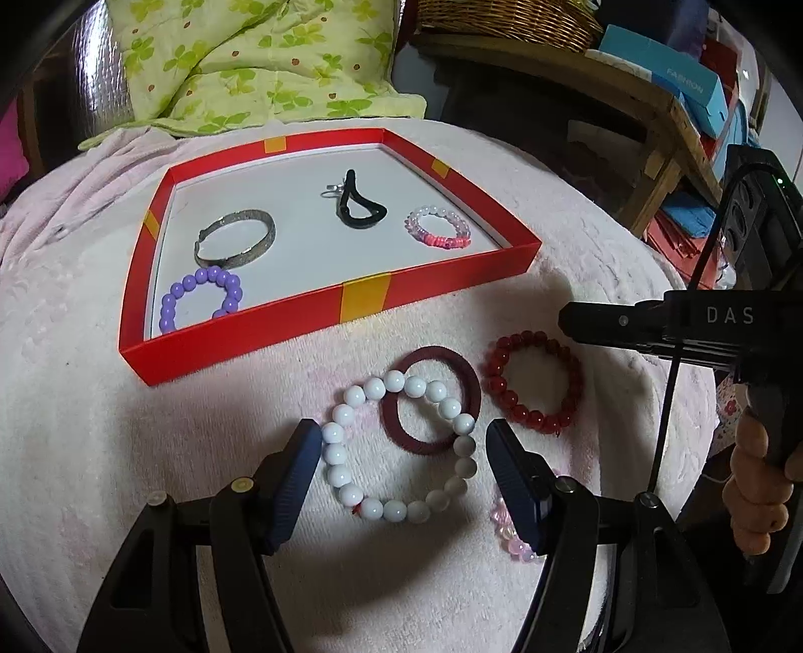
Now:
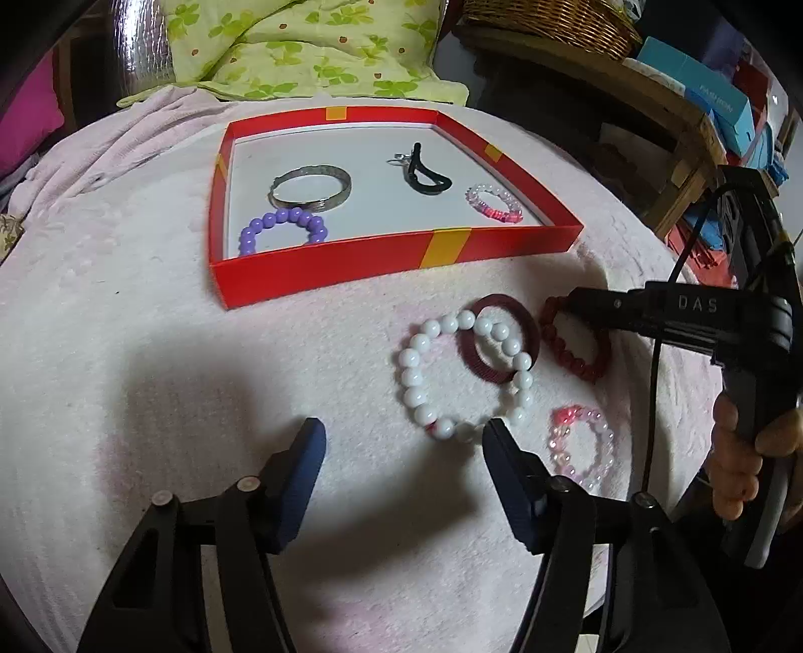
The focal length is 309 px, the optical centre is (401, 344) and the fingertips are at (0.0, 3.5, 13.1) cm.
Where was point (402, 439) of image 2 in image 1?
[331, 518]
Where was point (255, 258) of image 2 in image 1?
[161, 340]
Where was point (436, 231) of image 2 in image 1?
[346, 284]
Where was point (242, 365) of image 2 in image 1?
[164, 447]
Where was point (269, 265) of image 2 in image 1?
[178, 344]
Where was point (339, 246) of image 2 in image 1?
[246, 315]
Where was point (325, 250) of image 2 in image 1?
[234, 320]
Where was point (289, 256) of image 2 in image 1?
[196, 333]
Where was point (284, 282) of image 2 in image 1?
[195, 357]
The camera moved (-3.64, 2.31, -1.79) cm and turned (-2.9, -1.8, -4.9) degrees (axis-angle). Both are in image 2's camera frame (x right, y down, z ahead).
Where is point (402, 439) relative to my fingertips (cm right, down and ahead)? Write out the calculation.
Match in image 1: (331, 518)
Lens distortion: too large to triangulate
Depth ≈ 12.7 cm
Right of the camera = (x - centre x) * depth / focal length = (402 - 401) * 12.7 / 309 = 0.0 cm
Down from the camera = (y - centre y) * depth / focal length = (439 - 344) * 12.7 / 309 = 3.9 cm
Offset = (right, down, depth) - fingertips = (0.0, 3.9, 12.7) - (0.0, 3.5, 13.1) = (0.0, 0.4, -0.4) cm
Between the fingers? yes
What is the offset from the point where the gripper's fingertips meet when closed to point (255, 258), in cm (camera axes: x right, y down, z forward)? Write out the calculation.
Match in image 1: (161, 340)
Lens distortion: too large to triangulate
Depth ≈ 12.4 cm
Right of the camera ≈ -6.5 cm
Down from the camera ≈ -3.9 cm
Offset = (right, down, depth) - fingertips = (-6.5, -3.9, 12.4) - (0.0, 3.5, 13.1) = (-6.5, -7.4, -0.7) cm
Between the fingers? no
